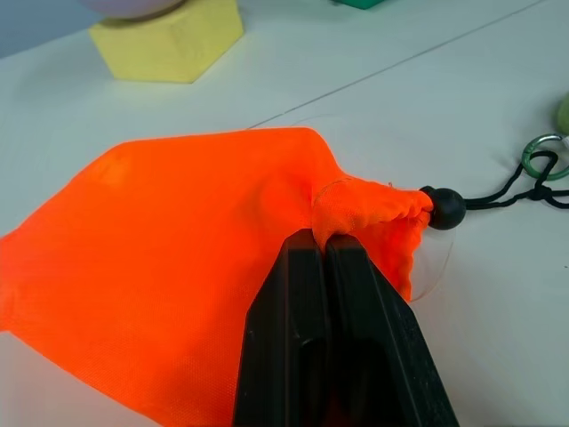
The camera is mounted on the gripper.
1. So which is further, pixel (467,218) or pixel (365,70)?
pixel (365,70)
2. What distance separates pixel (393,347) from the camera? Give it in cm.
~6.0 centimeters
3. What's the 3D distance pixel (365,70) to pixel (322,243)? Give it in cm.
~24.6 centimeters
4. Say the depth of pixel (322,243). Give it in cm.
~8.1 centimeters
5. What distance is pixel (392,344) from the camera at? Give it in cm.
~6.0 centimeters
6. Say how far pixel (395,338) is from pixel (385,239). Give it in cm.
~6.0 centimeters
